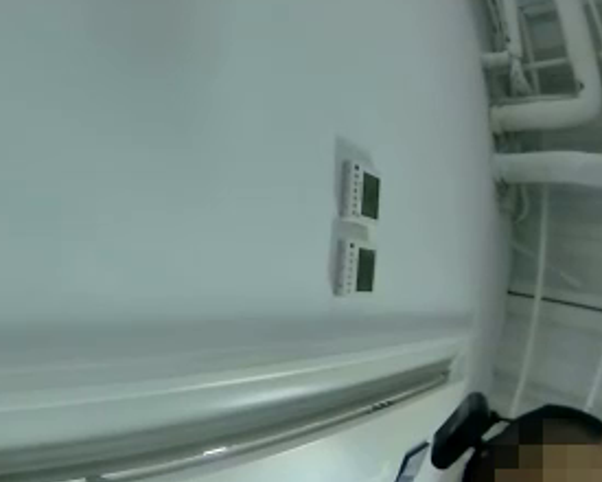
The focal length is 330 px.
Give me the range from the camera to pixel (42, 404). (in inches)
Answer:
Maybe 7.5 in.
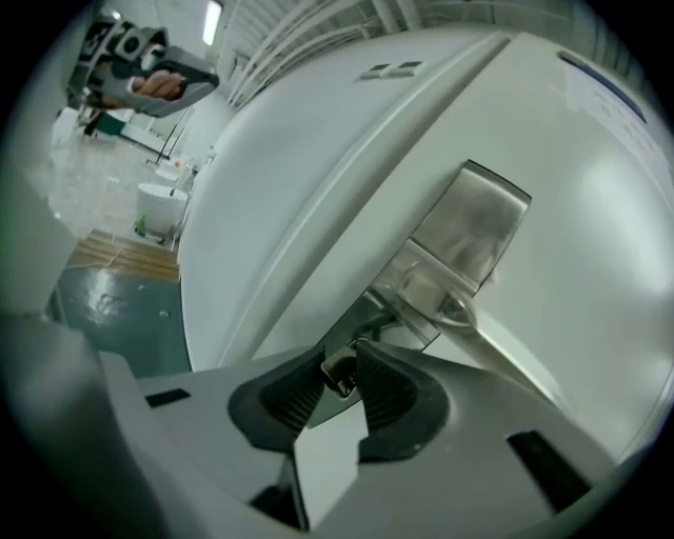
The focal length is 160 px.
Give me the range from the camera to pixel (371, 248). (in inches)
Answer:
Maybe 5.8 in.
